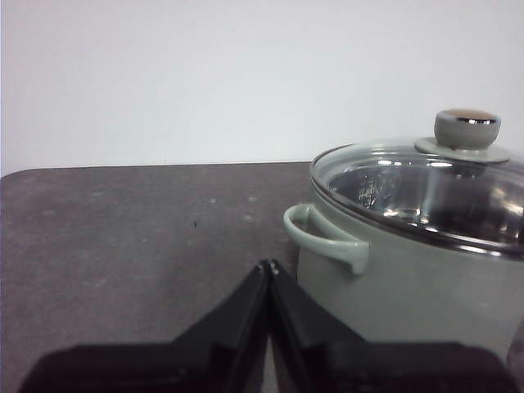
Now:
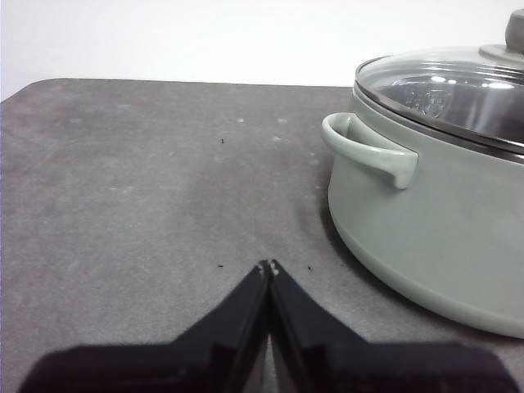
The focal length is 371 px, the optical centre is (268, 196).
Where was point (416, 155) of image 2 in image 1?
[368, 244]
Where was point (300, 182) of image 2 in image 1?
hidden
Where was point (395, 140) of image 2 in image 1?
[349, 231]
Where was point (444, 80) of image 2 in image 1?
[391, 163]
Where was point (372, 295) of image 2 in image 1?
hidden
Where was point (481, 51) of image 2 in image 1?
[415, 146]
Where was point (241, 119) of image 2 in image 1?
[213, 200]
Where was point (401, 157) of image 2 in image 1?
[355, 247]
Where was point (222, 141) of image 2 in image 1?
[194, 223]
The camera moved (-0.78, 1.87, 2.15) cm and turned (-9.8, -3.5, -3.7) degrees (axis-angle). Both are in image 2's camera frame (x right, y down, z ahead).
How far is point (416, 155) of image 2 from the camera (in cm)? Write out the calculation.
Same point in image 1: (368, 244)
Lens distortion: small
Without the rotation = (368, 244) rotated by (9.8, 3.5, 3.7) degrees = (390, 188)
Parallax in y = 188 - 155 = 33 px
Pixels from centre = 188 - 196 = -8 px
Depth = (focal length * move down - pixels from centre * move ahead) / parallax = (371 * 1.87 - (-8) * 2.15) / 33 = (693.77 - (-17.2)) / 33 = 710.97 / 33 = 21.5 cm
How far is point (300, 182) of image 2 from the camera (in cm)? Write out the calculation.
Same point in image 1: hidden, so can't triangulate
Depth by eye ~ 42.3 cm
